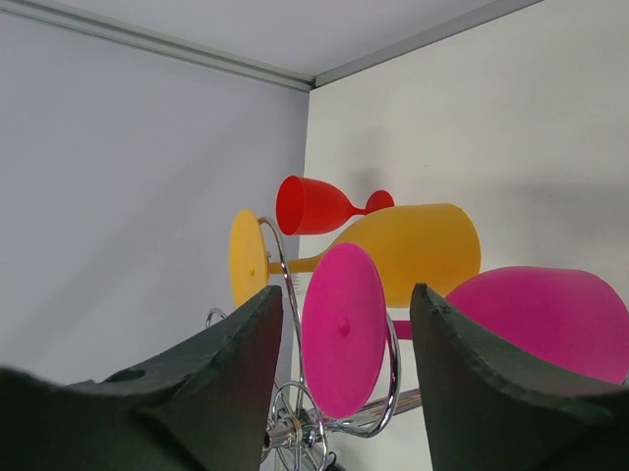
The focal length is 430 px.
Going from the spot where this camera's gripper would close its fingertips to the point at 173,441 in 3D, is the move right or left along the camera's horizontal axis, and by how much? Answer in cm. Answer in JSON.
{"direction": "left", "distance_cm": 3.1}

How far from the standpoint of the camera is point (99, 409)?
45 mm

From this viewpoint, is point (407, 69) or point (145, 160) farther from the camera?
point (145, 160)

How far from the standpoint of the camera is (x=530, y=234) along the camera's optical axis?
18.11 inches

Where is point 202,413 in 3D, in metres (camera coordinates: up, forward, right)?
(-0.028, 0.068, -0.017)

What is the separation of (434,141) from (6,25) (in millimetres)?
656

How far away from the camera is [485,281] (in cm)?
22.4

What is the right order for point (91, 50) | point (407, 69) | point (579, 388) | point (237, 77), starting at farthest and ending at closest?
point (237, 77)
point (91, 50)
point (407, 69)
point (579, 388)

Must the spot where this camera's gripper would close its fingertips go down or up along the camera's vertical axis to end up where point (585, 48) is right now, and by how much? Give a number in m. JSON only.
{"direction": "up", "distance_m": 0.215}

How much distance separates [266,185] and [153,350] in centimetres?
38.3

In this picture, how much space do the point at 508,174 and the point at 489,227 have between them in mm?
67

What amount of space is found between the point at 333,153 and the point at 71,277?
1.637 ft

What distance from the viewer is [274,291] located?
0.133 metres

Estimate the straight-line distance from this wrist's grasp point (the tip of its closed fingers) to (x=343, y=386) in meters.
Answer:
0.052

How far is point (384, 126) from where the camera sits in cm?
68.9

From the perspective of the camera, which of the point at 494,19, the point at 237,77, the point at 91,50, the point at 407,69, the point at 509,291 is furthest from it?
the point at 237,77

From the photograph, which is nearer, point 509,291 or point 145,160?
point 509,291

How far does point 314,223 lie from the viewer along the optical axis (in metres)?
0.593

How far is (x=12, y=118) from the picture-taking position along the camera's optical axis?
68.1 cm

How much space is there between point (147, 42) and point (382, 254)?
2.199ft

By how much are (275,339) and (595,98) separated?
0.442 meters

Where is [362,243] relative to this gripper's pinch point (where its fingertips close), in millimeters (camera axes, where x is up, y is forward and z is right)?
(13, 143, 21)

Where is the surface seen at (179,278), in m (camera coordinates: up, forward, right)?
(-0.080, 0.818, -0.250)

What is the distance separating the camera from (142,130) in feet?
2.530

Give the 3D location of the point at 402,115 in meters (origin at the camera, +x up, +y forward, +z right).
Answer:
(0.189, 0.656, 0.139)

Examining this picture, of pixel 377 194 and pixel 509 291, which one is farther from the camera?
pixel 377 194

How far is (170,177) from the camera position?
0.799 metres
